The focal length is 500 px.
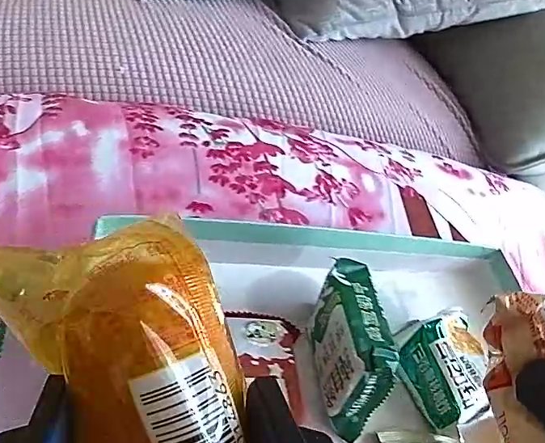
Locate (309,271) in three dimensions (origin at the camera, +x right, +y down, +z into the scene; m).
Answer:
(0.022, 0.029, 0.297)

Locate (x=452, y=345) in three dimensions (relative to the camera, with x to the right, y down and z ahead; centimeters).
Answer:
(10.6, 6.8, 26.8)

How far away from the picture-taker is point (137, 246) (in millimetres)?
115

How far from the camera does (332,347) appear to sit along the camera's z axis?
0.23 m

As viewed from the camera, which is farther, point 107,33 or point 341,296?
point 107,33

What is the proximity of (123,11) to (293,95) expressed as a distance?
0.17m

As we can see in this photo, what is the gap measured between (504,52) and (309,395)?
512 millimetres

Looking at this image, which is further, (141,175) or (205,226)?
(141,175)

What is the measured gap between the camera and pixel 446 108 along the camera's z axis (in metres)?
0.55

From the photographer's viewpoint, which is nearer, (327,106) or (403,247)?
(403,247)

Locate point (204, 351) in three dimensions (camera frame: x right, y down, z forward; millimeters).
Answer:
(-14, 29, 107)

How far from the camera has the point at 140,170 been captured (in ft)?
0.98

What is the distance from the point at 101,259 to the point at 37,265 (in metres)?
0.02

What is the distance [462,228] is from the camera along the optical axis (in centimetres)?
39.6

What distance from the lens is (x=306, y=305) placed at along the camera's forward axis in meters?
0.28

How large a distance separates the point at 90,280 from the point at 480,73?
582 millimetres

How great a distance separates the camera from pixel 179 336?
10.5cm

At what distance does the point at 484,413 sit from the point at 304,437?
23.5cm

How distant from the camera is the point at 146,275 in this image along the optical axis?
0.359 ft

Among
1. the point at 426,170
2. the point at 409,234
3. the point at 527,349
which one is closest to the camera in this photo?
the point at 527,349

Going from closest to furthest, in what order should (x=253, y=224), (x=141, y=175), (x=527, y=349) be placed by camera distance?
(x=527, y=349)
(x=253, y=224)
(x=141, y=175)

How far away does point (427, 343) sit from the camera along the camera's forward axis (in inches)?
10.17

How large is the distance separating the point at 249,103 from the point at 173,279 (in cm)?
31.6
